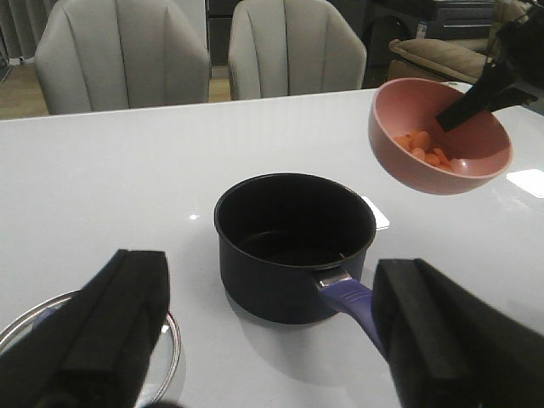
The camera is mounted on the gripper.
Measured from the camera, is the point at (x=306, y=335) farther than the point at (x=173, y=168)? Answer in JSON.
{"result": false}
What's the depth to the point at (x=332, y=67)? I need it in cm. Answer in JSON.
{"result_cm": 142.5}
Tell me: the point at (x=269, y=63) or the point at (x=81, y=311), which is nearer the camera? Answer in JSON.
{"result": "point at (x=81, y=311)"}
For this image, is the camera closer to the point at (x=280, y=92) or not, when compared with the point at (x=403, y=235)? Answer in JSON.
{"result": false}
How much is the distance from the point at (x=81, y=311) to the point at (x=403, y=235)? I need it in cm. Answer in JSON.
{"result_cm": 52.1}
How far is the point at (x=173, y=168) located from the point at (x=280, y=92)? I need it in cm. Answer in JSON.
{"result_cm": 85.5}
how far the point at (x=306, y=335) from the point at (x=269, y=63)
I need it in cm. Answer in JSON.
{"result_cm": 112.6}
